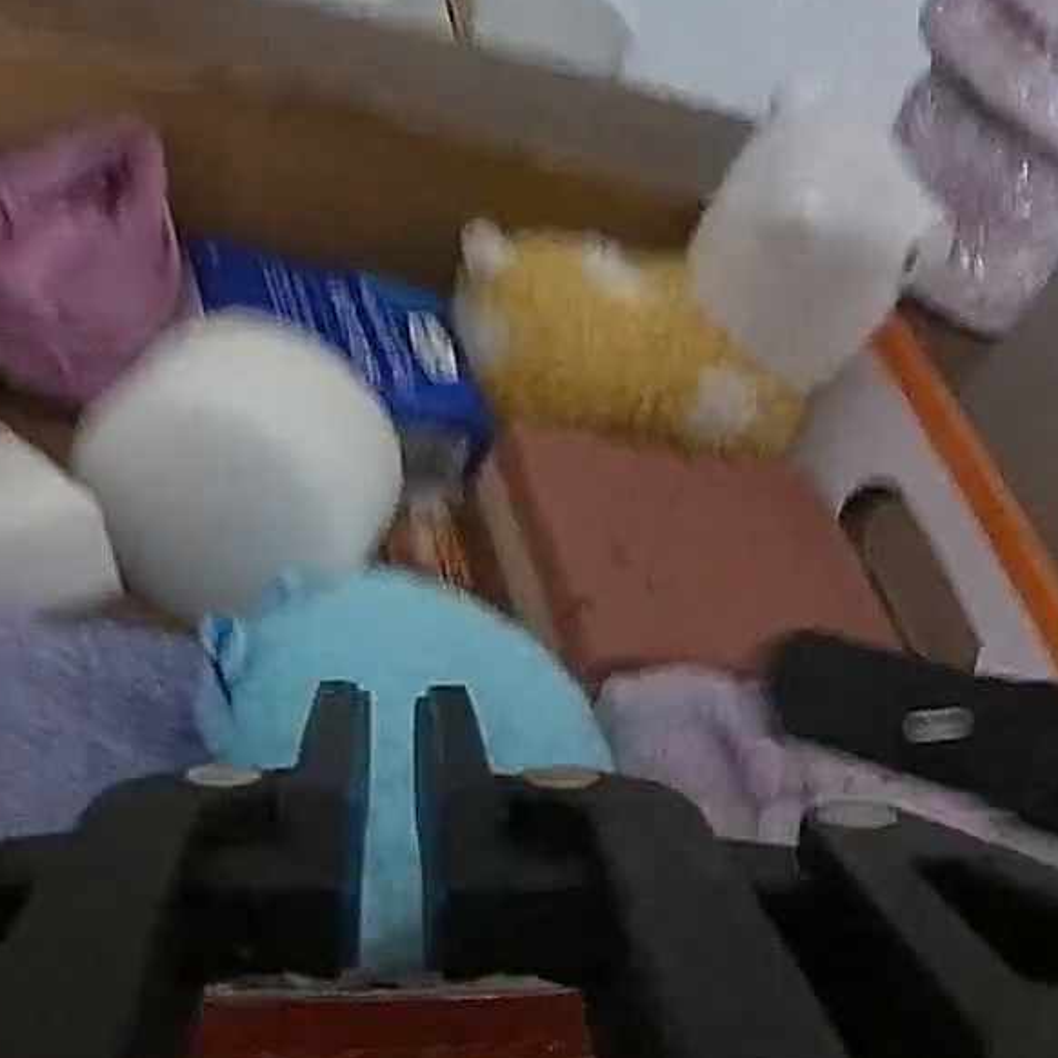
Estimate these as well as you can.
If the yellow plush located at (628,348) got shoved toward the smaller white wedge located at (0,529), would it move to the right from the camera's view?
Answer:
no
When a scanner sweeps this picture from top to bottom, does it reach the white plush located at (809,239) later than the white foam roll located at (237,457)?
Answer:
no
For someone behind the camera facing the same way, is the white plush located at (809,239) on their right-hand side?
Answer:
yes
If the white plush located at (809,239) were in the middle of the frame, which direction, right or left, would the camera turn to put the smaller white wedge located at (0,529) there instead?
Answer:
left
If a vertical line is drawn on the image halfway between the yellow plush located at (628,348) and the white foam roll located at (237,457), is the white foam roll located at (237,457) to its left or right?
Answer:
left
